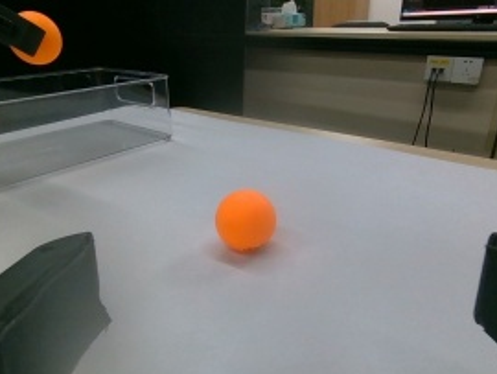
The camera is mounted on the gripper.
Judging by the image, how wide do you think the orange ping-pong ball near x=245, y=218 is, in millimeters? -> approximately 37 mm
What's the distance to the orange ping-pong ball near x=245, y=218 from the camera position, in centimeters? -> approximately 24.5 cm
